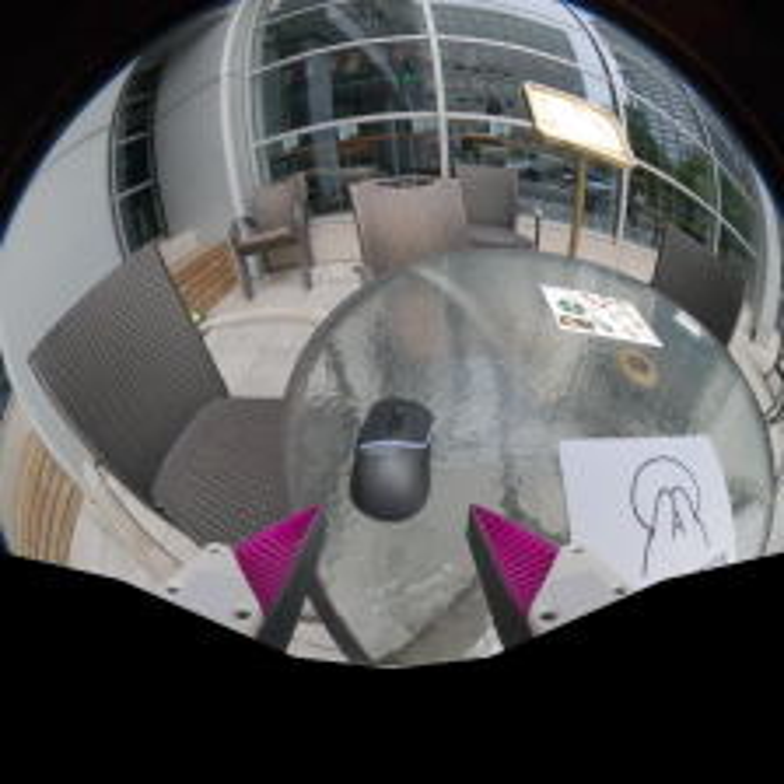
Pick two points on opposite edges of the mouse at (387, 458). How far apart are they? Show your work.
Physical size ≈ 5.7 cm
Endpoints: (356, 456), (429, 461)
Apparent size = √((429 − 356)² + (461 − 456)²) = 73 px
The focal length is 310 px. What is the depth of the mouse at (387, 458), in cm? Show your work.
Depth = focal length × physical size / apparent size = 310 × 5.7 / 73 = 24.2 cm
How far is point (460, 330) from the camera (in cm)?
40.2
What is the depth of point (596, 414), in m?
0.279
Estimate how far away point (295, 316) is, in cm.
65.0
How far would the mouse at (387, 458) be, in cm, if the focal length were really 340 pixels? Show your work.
Depth = focal length × physical size / apparent size = 340 × 5.7 / 73 = 26.5 cm
